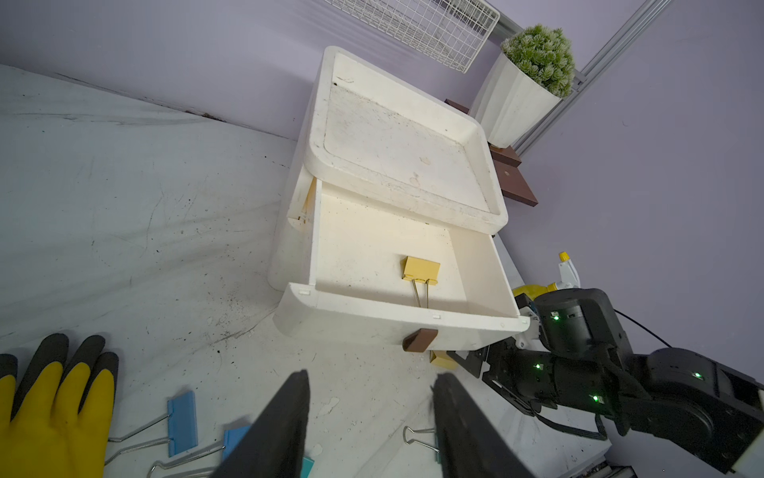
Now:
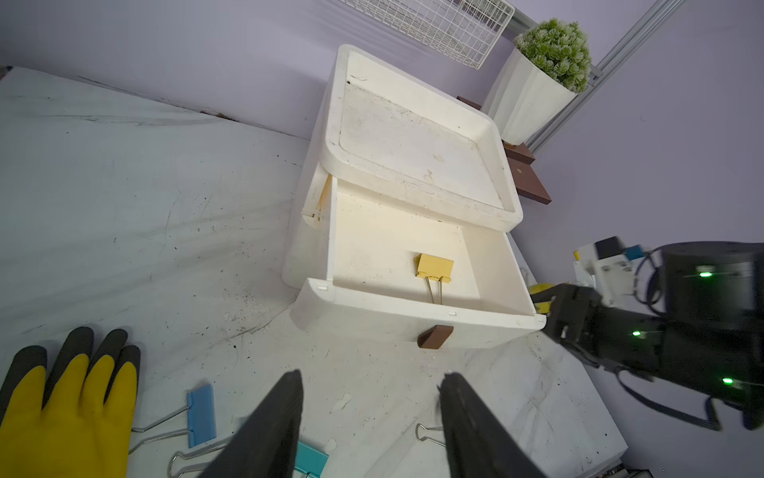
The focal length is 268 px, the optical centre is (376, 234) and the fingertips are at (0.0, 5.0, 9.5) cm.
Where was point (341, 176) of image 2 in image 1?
[326, 178]
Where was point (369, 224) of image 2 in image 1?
[355, 226]
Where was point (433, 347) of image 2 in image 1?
[418, 350]
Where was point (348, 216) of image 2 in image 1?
[334, 219]
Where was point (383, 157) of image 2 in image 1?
[369, 159]
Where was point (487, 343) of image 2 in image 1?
[472, 345]
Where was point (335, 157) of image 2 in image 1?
[319, 160]
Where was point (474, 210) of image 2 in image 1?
[459, 213]
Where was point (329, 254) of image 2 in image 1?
[312, 258]
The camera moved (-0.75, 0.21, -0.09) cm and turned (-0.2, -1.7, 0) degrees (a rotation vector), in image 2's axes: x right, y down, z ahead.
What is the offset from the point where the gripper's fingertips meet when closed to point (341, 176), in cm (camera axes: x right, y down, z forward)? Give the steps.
Same point in image 1: (326, 178)
Lens distortion: small
With the camera's turn undone = (326, 178) rotated by (0.2, 1.7, 0) degrees = (334, 177)
Parallax in x = 334 - 341 = -7 px, too small to triangulate
Depth by eye ≈ 27.0 cm
Right of the camera ≈ -3.5 cm
Down from the camera ≈ -5.5 cm
From the fingertips = (right, down, depth) - fingertips = (-3.5, -5.5, 27.0) - (0.0, 5.0, 9.5) = (-3.5, -10.5, 17.5) cm
Would the fingertips close on that exact spot? no
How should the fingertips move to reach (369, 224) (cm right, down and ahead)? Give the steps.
Same point in image 1: (355, 226)
Lens distortion: small
With the camera's turn undone = (355, 226) rotated by (0.2, 1.7, 0) degrees = (363, 225)
Parallax in x = 363 - 369 = -6 px, too small to triangulate
Depth by eye ≈ 34.7 cm
Right of the camera = (x - centre x) × depth / focal length = (369 - 376) × 34.7 / 268 = -0.9 cm
Down from the camera = (y - centre y) × depth / focal length = (224 - 234) × 34.7 / 268 = -1.3 cm
From the fingertips = (right, down, depth) - fingertips = (-0.9, -1.3, 34.7) - (0.0, 5.0, 9.5) = (-0.9, -6.3, 25.2) cm
Would the fingertips close on that exact spot? no
